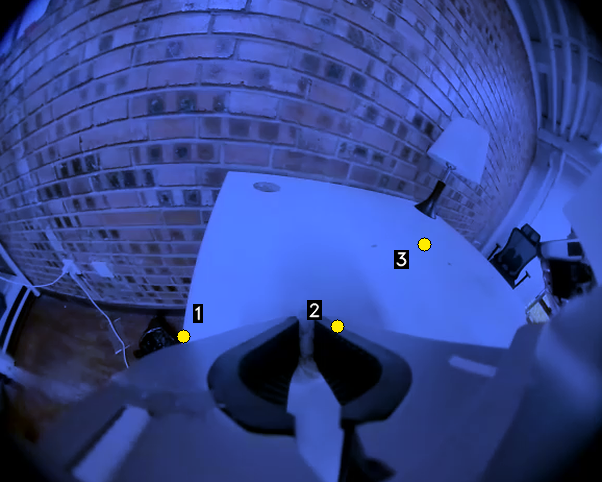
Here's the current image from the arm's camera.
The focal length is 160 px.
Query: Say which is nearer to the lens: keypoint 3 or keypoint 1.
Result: keypoint 1
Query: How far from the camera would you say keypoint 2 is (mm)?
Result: 87
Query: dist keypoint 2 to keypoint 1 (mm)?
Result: 112
